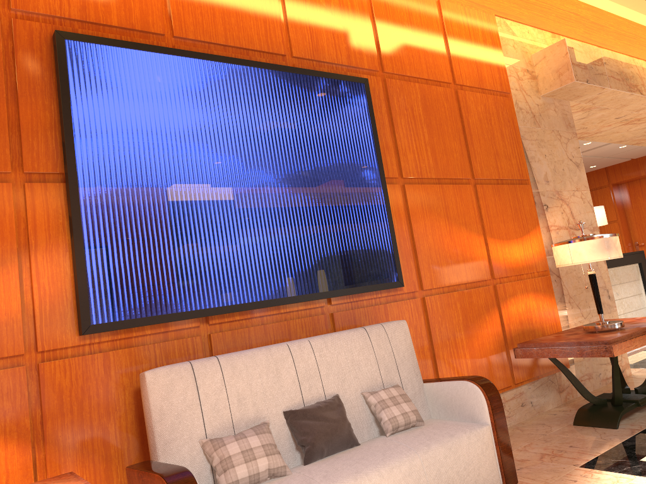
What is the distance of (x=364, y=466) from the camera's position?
245 cm

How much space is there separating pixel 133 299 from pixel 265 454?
3.07ft

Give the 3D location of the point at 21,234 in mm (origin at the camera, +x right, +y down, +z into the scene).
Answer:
(-1337, 67, 2475)

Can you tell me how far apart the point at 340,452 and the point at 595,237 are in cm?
238

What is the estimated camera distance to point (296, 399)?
2.74 m

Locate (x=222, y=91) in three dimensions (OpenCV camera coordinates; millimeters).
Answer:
(-569, -728, 3161)

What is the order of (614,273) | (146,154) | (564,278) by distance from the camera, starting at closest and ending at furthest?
1. (146,154)
2. (564,278)
3. (614,273)

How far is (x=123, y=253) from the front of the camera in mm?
2646

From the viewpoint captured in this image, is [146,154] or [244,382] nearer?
[244,382]

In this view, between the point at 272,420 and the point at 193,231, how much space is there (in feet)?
3.32

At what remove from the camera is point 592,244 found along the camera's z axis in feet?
12.7

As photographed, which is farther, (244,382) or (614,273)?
(614,273)

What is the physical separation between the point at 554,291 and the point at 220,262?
10.5 ft

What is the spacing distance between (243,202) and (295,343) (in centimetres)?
82

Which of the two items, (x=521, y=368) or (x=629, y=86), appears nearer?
(x=521, y=368)

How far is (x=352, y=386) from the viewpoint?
2.94 m

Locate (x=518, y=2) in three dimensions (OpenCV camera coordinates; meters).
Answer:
(1.92, -2.13, 5.48)

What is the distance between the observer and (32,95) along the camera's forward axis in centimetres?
261

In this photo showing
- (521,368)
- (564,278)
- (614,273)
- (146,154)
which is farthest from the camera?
(614,273)

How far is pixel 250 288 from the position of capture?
3.00 meters

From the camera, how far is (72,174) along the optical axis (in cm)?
258

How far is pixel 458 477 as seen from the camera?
2644mm

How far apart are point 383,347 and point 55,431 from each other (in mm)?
1678
